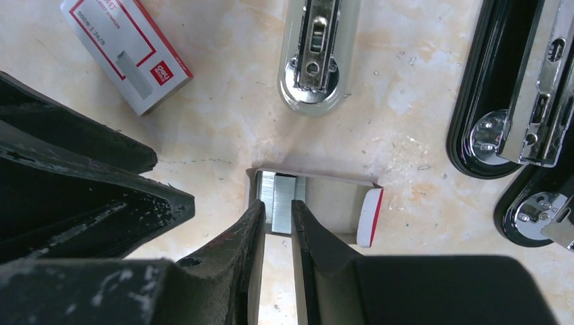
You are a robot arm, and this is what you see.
How far is the open white-and-red cardboard tray at (335, 202) from pixel (361, 219) in cm? Tell me briefly.
Answer:
1.8 cm or so.
Is the staples at (276, 193) more in the foreground than the pale stapler at (315, 55)? True or false?
Answer:
false
What depth does the camera see the open white-and-red cardboard tray at (335, 202) at in cm? Tell me briefly.
Answer:
Estimated at 17.7 cm.
What's the distance to pixel (535, 170) from the camera position in cm? Answer in a sentence.
Answer:
Pixel (535, 170) sits about 15.3 cm away.
What's the camera's distance to pixel (112, 175) in cm? Answer in a sentence.
Answer:
The depth is 10.4 cm.
